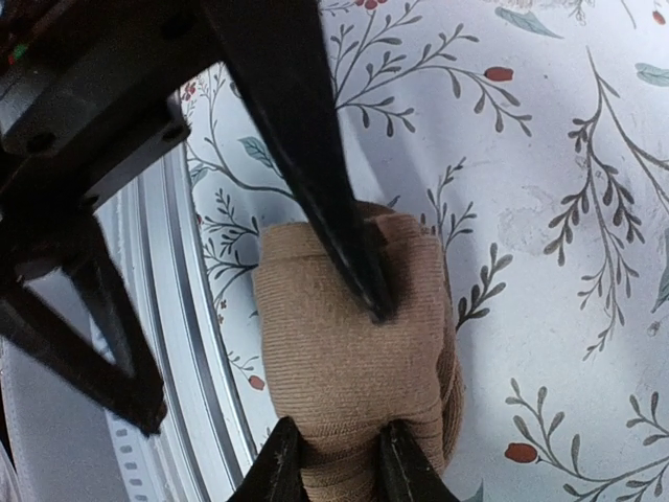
If I'm looking through this camera, how far away is the point at (200,455)? Report lengths in inches.
6 inches
How far does the point at (462,149) lie from the point of view of this shot? Report lengths in inches.
5 inches
Could you estimate how far the point at (372,452) is from the camera? Report lengths in inches.
3 inches
The point at (422,168) closer than the point at (342,298)?
No
The point at (164,168) is it farther from camera than the point at (95,178)?
Yes
Could you work out the distance between the point at (95,178) and the point at (164,168)? Report lengths in inches.
5 inches
